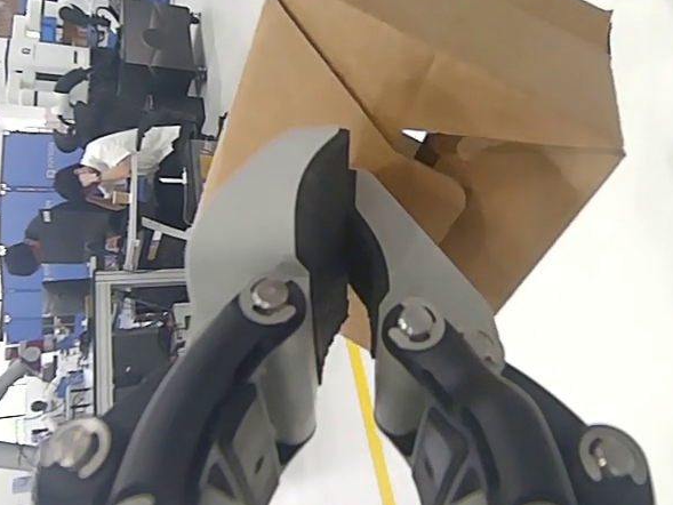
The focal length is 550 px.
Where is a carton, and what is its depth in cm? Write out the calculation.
Position in the image: (477, 61)
Edges: (252, 41), (610, 175)
Apparent size = sqrt((610 - 252)^2 + (175 - 41)^2) = 382 px
Physical size: about 9.2 cm
Depth = focal length * physical size / apparent size = 550 * 9.2 / 382 = 13.2 cm
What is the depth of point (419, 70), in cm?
12.7
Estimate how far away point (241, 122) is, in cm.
14.5
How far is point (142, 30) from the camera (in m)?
4.621
